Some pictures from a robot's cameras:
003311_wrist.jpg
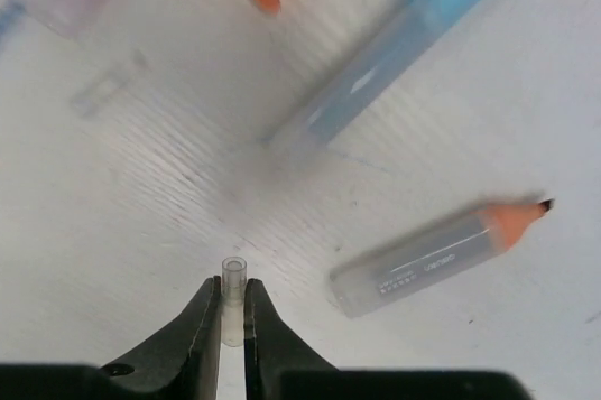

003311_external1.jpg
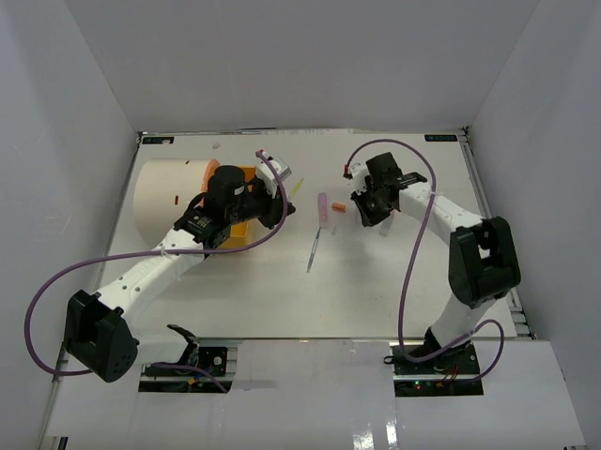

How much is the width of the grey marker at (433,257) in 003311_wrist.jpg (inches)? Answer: 1.0 inches.
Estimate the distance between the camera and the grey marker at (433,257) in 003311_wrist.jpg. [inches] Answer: 7.9 inches.
